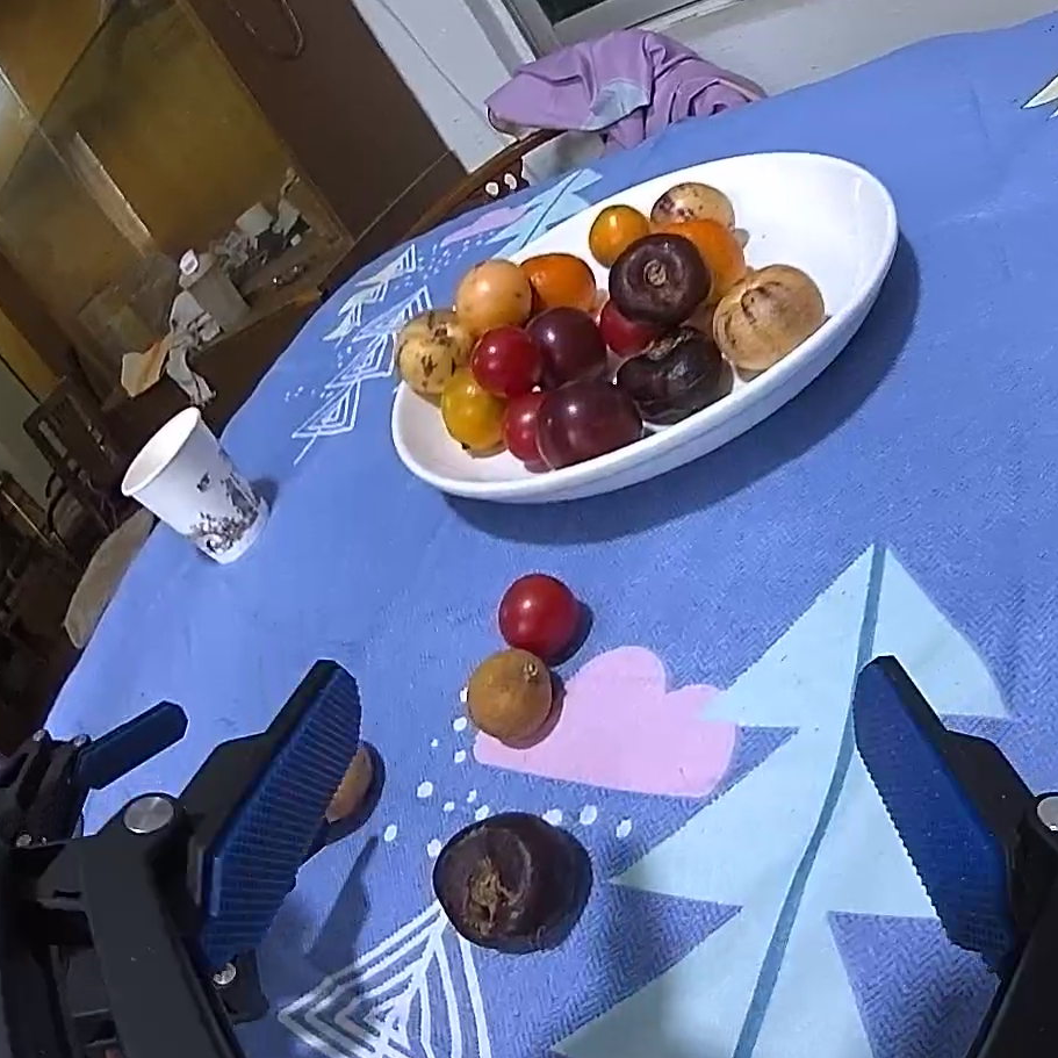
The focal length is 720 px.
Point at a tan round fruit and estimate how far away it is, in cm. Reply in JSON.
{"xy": [511, 688], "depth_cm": 20.9}
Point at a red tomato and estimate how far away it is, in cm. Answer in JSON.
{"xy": [537, 614], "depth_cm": 22.7}
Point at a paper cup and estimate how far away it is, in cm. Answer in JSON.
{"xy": [182, 477], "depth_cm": 37.3}
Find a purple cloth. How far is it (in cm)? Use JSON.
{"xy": [627, 85], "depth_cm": 98.9}
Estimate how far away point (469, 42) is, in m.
1.264
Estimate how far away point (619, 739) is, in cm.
20.5
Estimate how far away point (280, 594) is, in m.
0.355
